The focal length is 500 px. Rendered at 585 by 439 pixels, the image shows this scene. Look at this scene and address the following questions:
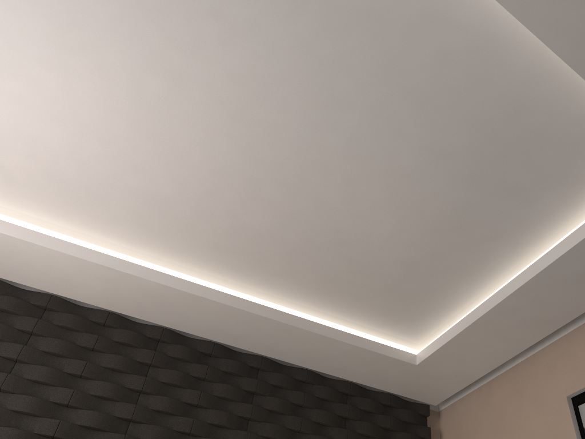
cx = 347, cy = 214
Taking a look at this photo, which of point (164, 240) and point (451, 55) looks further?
point (164, 240)

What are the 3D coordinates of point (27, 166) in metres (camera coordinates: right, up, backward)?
(-1.88, 0.28, -2.95)

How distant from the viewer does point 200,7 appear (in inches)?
86.3

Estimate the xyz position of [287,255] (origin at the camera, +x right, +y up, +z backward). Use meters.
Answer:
(-0.41, -0.28, -3.40)

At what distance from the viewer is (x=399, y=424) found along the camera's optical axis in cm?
427

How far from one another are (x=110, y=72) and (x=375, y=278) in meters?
2.07

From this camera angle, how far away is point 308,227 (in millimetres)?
3186

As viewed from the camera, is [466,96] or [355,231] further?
[355,231]

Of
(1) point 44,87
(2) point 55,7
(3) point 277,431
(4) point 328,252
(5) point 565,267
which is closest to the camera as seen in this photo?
(2) point 55,7

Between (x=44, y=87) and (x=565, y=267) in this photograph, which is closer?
(x=44, y=87)

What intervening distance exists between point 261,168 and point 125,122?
29.7 inches

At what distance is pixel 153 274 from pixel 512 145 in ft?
8.05

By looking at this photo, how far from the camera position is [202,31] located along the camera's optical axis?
227 centimetres

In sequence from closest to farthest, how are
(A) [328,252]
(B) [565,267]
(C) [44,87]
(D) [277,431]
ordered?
(C) [44,87] → (B) [565,267] → (A) [328,252] → (D) [277,431]

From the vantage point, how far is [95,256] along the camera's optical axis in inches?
130

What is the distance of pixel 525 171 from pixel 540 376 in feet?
5.65

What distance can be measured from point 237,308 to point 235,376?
653mm

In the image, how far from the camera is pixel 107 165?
290 centimetres

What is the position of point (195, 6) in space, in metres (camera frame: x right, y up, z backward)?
(-0.66, 0.91, -2.19)

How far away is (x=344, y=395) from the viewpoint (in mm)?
4218

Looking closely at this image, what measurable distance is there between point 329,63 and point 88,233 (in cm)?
211

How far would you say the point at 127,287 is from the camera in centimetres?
347

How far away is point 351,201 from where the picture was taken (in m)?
2.99
